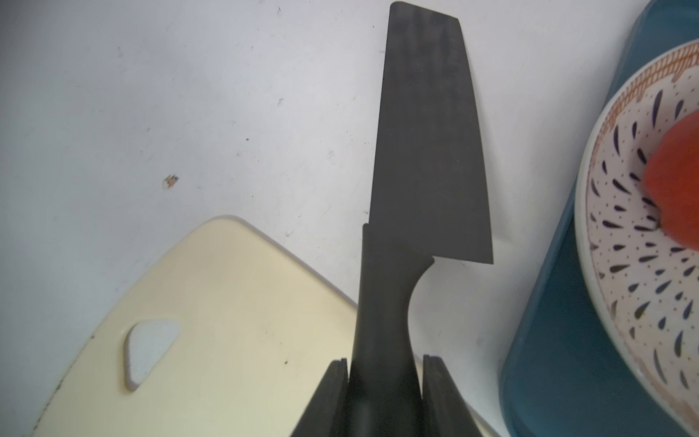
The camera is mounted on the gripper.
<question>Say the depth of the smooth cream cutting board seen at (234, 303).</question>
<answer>Maybe 15.5 centimetres.</answer>
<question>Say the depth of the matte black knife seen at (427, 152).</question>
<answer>Maybe 13.2 centimetres.</answer>
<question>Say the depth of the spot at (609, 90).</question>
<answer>Maybe 16.9 centimetres.</answer>
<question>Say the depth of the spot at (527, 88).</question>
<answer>Maybe 17.6 centimetres.</answer>
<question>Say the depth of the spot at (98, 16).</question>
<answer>Maybe 20.1 centimetres.</answer>
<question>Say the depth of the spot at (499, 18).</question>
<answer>Maybe 18.7 centimetres.</answer>
